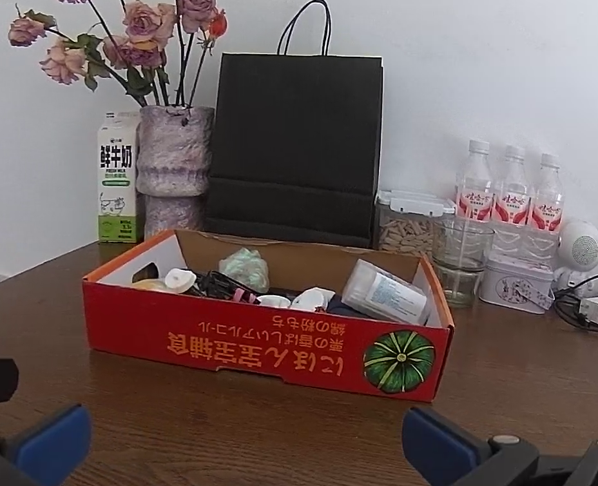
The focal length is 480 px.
### Point 561,204 closer than 35 centimeters to the lens?
no

### Estimate how far the white bottle at pixel 386,291 lies from point 147,367 in the physical scene.
approximately 23.5 centimeters

### In this picture, how far from the camera is point 488,57?
approximately 71.2 centimeters

